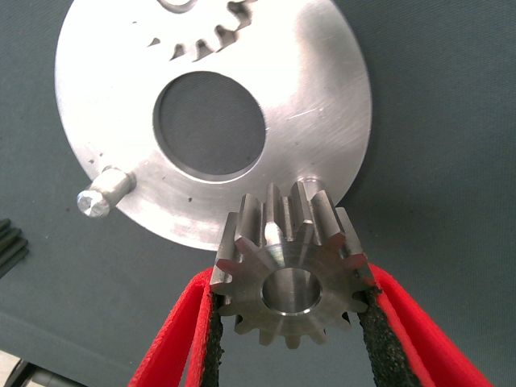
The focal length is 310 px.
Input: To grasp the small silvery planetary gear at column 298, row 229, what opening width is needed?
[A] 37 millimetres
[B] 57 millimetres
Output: A
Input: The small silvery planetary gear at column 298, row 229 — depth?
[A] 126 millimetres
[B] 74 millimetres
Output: B
